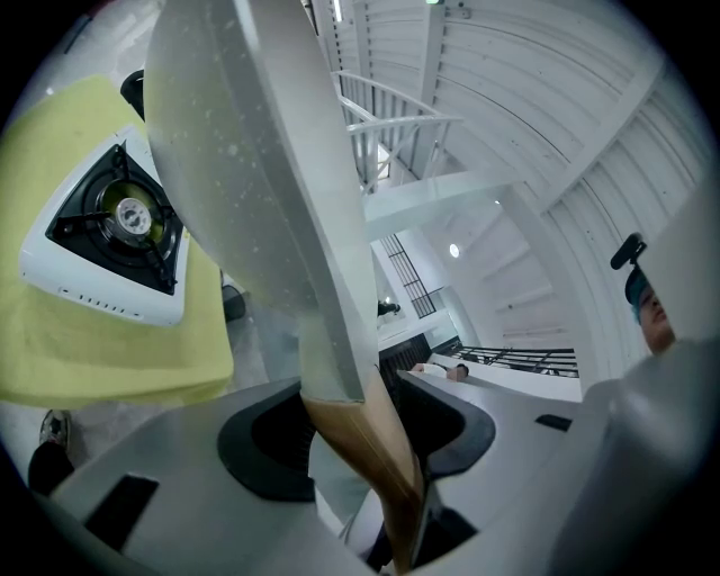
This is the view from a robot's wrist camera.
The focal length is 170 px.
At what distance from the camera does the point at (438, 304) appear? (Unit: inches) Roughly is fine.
238 in

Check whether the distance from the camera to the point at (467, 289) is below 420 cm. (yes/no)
no

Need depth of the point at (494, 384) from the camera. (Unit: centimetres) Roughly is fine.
216 cm

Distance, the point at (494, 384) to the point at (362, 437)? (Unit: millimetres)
3393 mm

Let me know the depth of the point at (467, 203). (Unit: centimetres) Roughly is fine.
114 cm

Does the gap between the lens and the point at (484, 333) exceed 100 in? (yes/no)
yes

